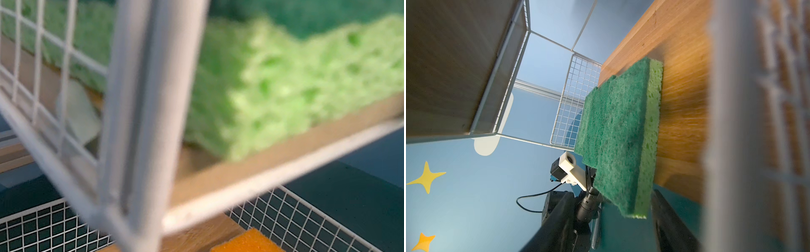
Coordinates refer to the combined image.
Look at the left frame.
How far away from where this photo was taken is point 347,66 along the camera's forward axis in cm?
8.5

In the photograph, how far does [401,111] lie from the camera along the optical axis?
107 mm

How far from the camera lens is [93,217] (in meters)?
0.051

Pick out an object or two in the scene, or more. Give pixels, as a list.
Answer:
- shelf [149, 66]

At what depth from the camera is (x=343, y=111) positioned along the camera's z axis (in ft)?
0.293

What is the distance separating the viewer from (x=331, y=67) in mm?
79

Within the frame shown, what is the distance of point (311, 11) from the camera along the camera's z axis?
0.069 metres
